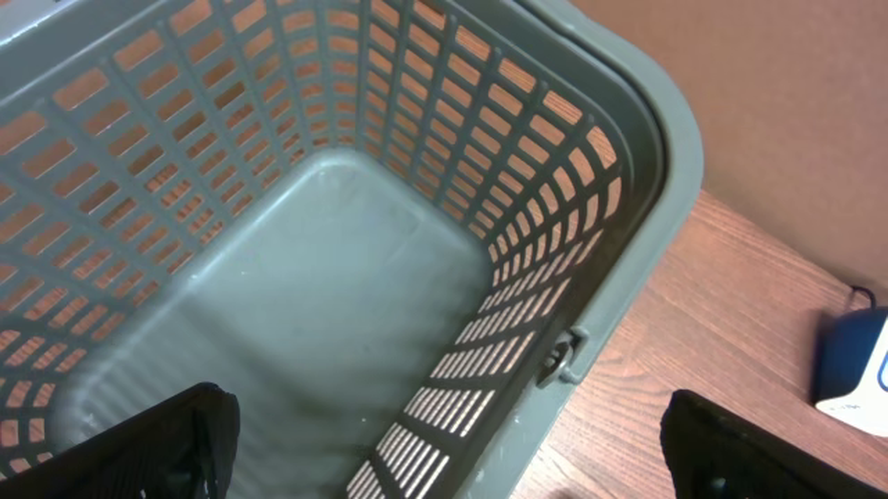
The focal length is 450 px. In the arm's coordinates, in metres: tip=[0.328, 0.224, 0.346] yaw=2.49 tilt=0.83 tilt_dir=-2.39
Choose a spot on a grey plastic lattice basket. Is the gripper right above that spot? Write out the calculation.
Grey plastic lattice basket: pixel (347, 196)
Where the gripper would land: (377, 417)
Offset right in the picture ≈ -0.044 m
Offset up in the picture ≈ 0.216 m
Picture right, in the arm's axes = (cos(yaw), sin(yaw)) = (cos(2.49), sin(2.49)) = (-0.795, 0.606)
Picture up, in the arm's axes = (-sin(yaw), cos(yaw)) = (-0.606, -0.795)
Move = offset right × picture right + offset up × picture up = -0.044 × (-0.795, 0.606) + 0.216 × (-0.606, -0.795) = (-0.096, -0.198) m
Target = tip + move = (0.328, 0.224) + (-0.096, -0.198) = (0.232, 0.026) m
Distance to move = √((-0.096)² + (-0.198)²) = 0.220 m
Lined up (within 0.02 m)? 0.220 ≥ 0.02, so no
